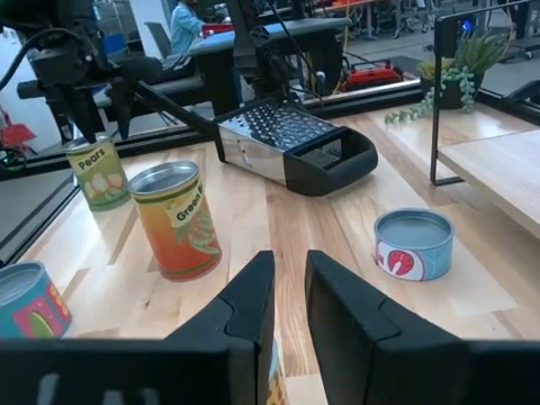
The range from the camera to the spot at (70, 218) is 52.7 centimetres.
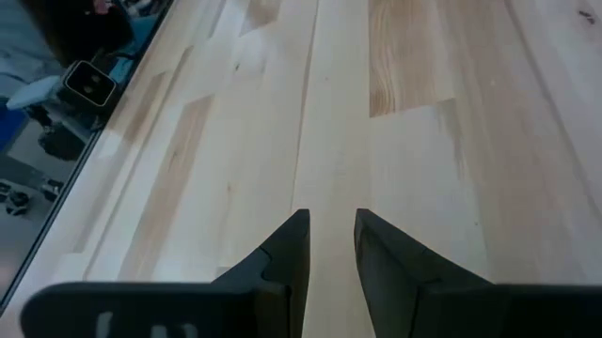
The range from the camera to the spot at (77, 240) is 27.2 centimetres.
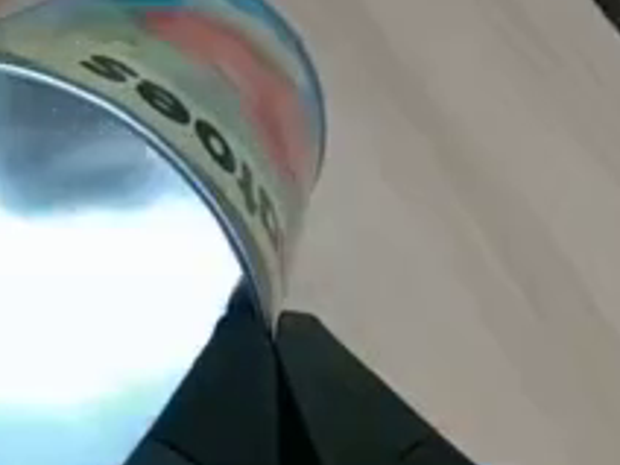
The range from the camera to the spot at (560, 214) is 28.4 centimetres.
